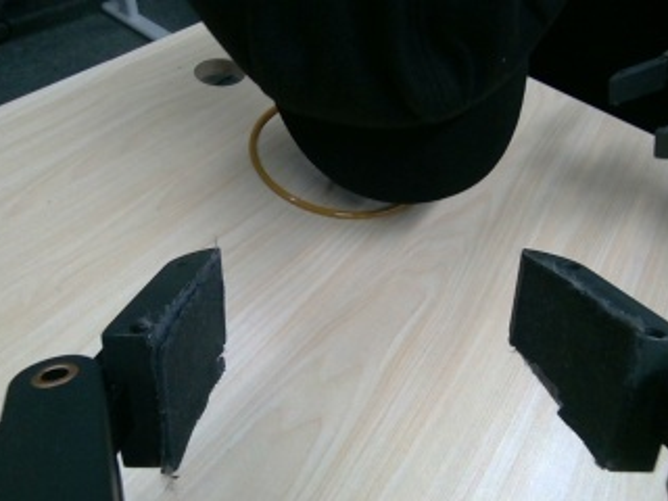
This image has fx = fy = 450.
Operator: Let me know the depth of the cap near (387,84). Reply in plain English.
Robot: From the look of it, the cap near (387,84) is 8.9 inches from the camera.
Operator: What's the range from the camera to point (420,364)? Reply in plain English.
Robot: The distance between the lens and point (420,364) is 11.2 inches.
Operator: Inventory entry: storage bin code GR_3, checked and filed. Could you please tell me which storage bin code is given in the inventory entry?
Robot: GR_3
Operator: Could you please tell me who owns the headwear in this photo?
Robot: I'm sorry, but the photo can't tell me who owns it.
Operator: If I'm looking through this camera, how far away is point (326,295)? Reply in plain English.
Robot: From the look of it, point (326,295) is 12.1 inches from the camera.
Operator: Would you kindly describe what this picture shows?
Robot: A black cap sits over part of a thin yellowish-brown ring on a pale wood-grain surface, with two dark gripper jaws in the foreground.
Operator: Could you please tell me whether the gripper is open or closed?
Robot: The gripper is open.
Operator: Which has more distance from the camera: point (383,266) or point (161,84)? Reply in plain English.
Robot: Of point (161,84) and point (383,266), the more distant from the viewpoint is point (161,84).
